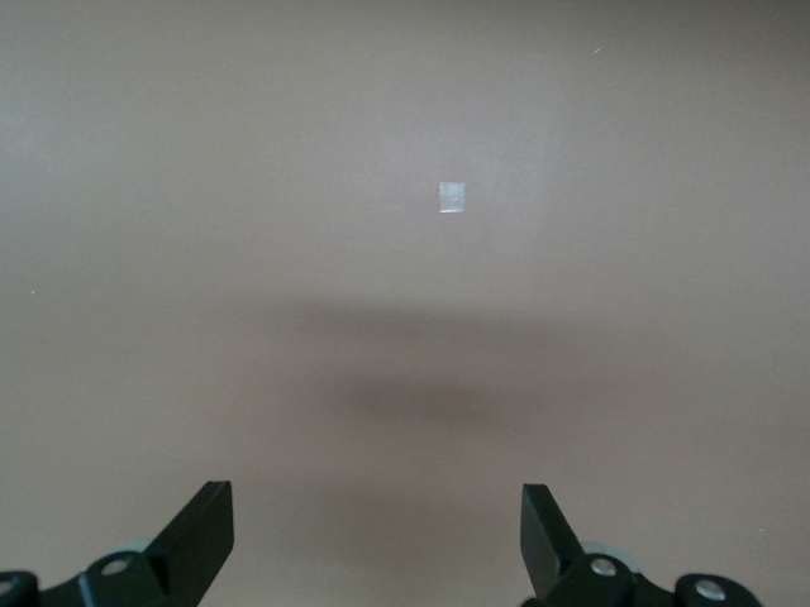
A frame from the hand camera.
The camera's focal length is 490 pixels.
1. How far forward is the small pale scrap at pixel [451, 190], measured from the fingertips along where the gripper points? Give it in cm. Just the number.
34.5
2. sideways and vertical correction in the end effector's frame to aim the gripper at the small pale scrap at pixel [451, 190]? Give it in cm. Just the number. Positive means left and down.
[-5.2, -15.2]
